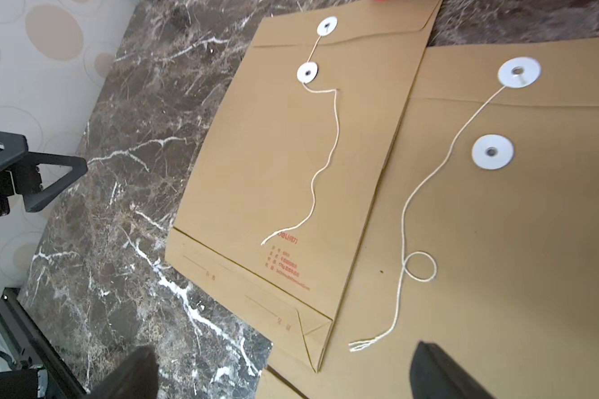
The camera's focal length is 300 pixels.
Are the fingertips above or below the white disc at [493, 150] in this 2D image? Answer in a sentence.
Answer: The fingertips appear below the white disc at [493, 150] in the 2D image.
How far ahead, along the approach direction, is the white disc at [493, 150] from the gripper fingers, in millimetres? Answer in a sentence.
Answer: The white disc at [493, 150] lies ahead of the gripper tips, along the gripper axis, by 146 millimetres.
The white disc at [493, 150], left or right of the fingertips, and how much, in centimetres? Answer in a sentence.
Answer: The off-center distance of the white disc at [493, 150] from the gripper centerline is 14.8 centimetres right.
